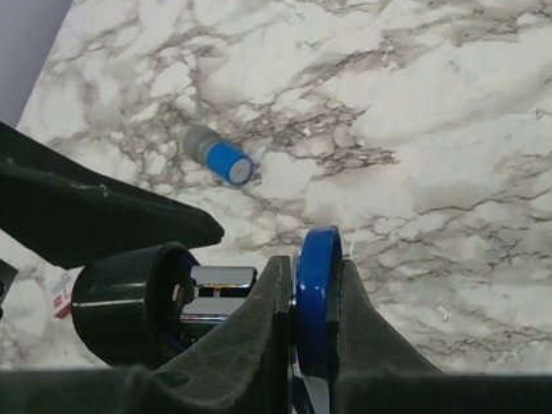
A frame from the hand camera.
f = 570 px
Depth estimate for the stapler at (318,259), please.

126 mm

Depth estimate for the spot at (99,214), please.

183 mm

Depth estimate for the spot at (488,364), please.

326 mm

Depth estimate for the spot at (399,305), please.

372 mm

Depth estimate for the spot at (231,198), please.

497 mm

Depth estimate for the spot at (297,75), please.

502 mm

